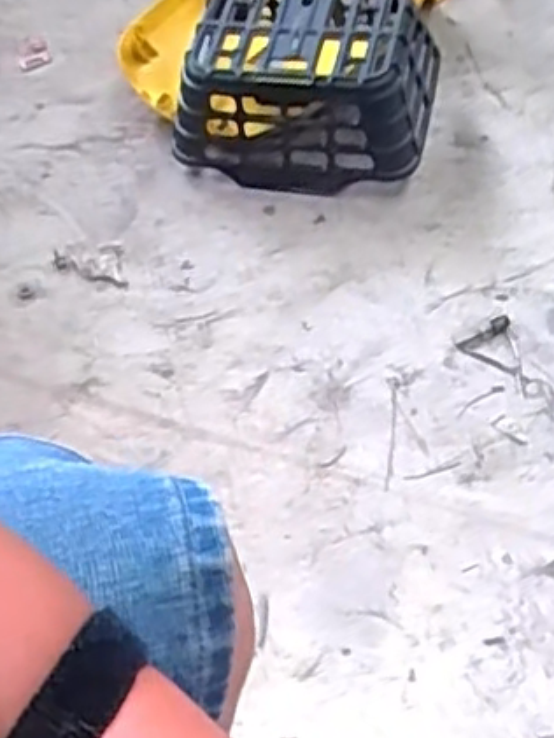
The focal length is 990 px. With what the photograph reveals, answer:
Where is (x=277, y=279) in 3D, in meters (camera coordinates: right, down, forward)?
(0.002, -0.103, 1.159)

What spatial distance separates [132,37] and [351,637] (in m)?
0.87

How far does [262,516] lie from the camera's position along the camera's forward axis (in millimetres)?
947

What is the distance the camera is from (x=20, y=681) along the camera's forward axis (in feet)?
0.84

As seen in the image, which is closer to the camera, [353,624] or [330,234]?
[353,624]

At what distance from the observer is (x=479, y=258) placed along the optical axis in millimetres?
1152

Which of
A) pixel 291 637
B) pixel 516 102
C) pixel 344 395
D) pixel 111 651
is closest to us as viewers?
pixel 111 651

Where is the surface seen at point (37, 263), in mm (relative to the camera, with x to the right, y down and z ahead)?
(-278, -122, 1174)

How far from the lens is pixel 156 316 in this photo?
1123mm

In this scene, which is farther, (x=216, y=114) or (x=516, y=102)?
(x=516, y=102)

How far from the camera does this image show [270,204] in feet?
4.05

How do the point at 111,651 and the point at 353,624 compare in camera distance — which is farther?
the point at 353,624

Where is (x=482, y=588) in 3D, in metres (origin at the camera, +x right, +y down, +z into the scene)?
(0.185, 0.197, 0.881)

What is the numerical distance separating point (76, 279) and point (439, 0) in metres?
0.72

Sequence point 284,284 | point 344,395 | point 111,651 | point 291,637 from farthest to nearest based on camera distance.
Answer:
point 284,284 > point 344,395 > point 291,637 > point 111,651

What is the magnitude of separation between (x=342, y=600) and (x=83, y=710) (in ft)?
2.11

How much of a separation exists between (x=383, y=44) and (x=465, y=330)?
39.1 cm

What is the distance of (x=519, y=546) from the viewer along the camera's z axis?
903mm

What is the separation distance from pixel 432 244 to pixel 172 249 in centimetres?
30.7

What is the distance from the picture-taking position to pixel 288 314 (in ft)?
3.68

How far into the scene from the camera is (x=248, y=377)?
1065 mm

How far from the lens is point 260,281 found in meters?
1.16

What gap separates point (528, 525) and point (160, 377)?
414 mm
